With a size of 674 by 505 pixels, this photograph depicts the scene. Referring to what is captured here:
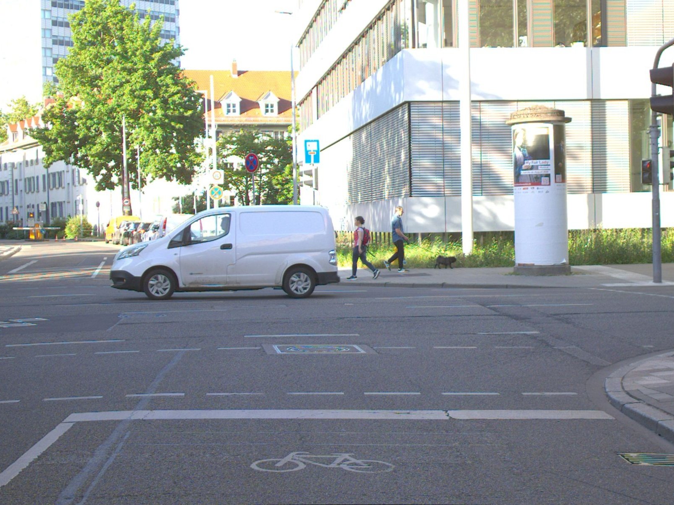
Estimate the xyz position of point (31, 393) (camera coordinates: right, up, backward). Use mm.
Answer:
(-2798, -1281, -13278)

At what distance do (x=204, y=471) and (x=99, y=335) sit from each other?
10434mm

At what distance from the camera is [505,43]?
5177 centimetres

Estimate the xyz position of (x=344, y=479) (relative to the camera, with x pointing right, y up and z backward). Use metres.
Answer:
(0.05, -1.36, -8.71)

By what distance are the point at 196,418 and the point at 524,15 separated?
4267cm

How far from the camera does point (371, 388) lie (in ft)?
43.5

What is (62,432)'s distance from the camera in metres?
10.7

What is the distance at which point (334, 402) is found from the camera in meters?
12.3

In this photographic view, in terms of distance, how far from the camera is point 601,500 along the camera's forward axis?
8261 mm

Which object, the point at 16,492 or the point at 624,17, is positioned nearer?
the point at 16,492

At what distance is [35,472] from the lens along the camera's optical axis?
9030mm

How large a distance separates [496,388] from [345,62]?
190ft

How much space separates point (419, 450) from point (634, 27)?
3979 centimetres

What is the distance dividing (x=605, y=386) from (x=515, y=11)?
40.0 meters

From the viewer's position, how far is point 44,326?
21.2m

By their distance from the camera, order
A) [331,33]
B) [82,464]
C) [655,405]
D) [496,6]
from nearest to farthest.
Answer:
[82,464]
[655,405]
[496,6]
[331,33]

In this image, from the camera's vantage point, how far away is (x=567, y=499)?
8176 mm

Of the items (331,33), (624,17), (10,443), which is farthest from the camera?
(331,33)

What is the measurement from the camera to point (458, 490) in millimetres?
8420

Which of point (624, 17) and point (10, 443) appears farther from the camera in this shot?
point (624, 17)

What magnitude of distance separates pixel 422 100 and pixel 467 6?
3418 mm

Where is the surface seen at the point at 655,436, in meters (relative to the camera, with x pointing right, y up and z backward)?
(2.39, -1.37, -10.79)

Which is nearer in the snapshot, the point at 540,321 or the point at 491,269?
the point at 540,321
